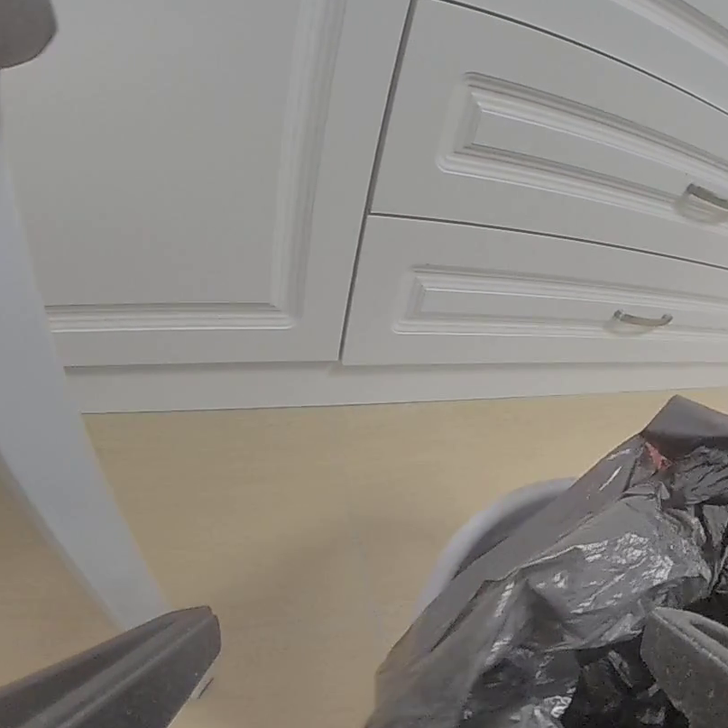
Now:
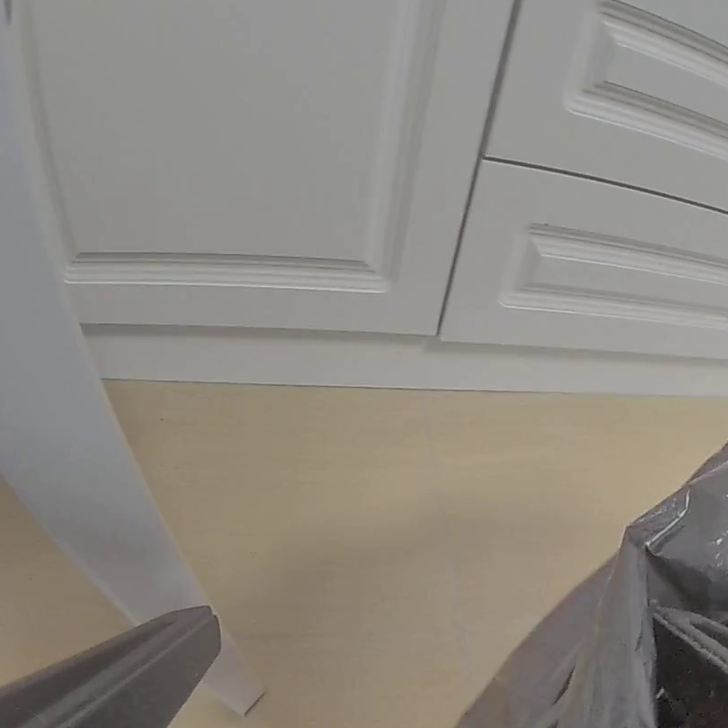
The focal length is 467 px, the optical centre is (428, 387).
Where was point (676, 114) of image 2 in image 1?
[539, 164]
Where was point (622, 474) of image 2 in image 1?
[511, 469]
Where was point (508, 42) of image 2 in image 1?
[387, 116]
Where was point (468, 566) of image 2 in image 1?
[377, 559]
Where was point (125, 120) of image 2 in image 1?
[54, 191]
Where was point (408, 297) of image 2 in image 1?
[311, 330]
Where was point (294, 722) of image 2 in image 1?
[240, 700]
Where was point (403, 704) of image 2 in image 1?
[329, 678]
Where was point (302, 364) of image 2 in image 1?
[222, 391]
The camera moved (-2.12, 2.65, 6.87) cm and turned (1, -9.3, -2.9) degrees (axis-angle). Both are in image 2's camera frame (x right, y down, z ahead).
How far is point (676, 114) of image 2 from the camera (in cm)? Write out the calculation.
Match in image 1: (539, 164)
Lens distortion: too large to triangulate
Depth by eye ~ 31.5 cm
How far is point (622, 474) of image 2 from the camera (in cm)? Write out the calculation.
Match in image 1: (511, 469)
Lens distortion: too large to triangulate
Depth by eye ~ 48.2 cm
